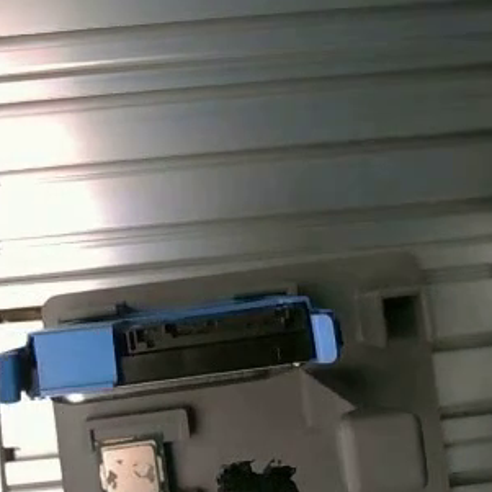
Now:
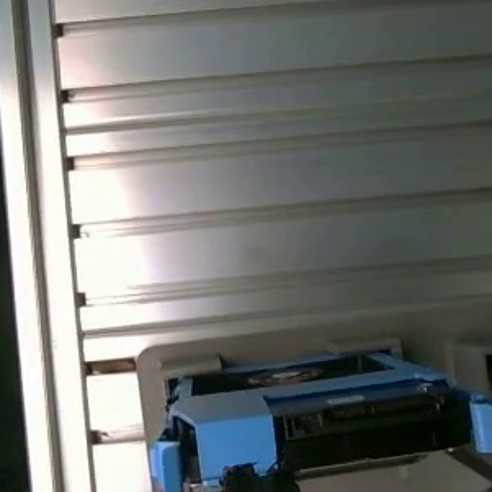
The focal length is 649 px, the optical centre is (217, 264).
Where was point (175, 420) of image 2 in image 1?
[28, 339]
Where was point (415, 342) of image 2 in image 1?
[322, 291]
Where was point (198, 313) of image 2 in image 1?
[104, 262]
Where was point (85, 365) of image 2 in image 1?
out of view
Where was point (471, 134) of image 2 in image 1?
[381, 84]
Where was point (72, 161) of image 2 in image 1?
out of view
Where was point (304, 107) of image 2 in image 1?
[213, 56]
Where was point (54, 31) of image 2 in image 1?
out of view
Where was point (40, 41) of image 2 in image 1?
out of view
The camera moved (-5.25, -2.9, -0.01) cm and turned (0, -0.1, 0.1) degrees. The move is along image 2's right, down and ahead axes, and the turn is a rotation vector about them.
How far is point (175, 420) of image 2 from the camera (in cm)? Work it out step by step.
Match in image 1: (28, 339)
Lens distortion: small
Corrected for the turn = (28, 339) rotated by (0, 0.1, -0.1) degrees = (29, 339)
Parallax in x = 29 - 175 = -146 px
Pixels from centre = 29 - 217 = -188 px
Depth = (focal length * move right - pixels from centre * move ahead) / parallax = (649 * (-5.25) - (-188) * (-0.01)) / (-146) = (-3407.25 - 1.88) / (-146) = -3409.13 / (-146) = 23.4 cm
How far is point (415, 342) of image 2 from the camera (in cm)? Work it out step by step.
Match in image 1: (322, 291)
Lens distortion: small
Corrected for the turn = (322, 291) rotated by (0, 0.1, -0.1) degrees = (323, 291)
Parallax in x = 323 - 415 = -92 px
Pixels from centre = 323 - 217 = 106 px
Depth = (focal length * move right - pixels from centre * move ahead) / parallax = (649 * (-5.25) - 106 * (-0.01)) / (-92) = (-3407.25 - (-1.06)) / (-92) = -3406.19 / (-92) = 37.0 cm
